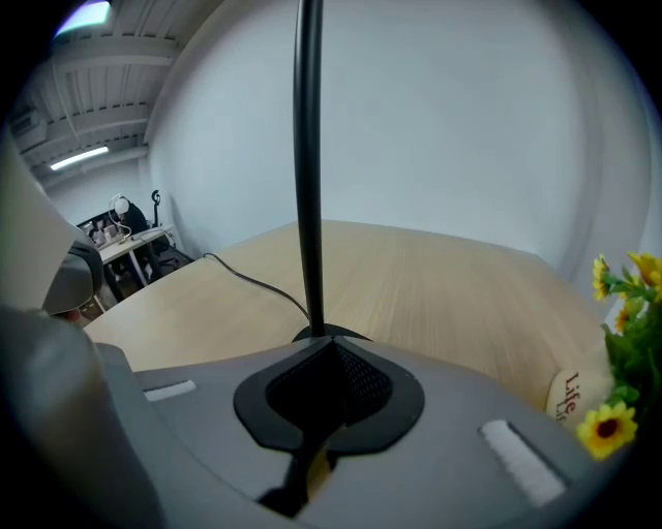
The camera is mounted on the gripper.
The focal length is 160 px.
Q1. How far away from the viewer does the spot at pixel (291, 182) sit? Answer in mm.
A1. 658 mm

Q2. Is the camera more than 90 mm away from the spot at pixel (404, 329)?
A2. yes

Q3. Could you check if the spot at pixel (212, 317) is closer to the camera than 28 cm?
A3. yes

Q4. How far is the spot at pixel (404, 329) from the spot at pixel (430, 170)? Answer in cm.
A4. 50.1 cm

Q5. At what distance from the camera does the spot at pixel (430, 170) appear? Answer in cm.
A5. 40.7 cm

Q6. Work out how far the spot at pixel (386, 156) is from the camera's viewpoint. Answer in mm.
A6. 450 mm

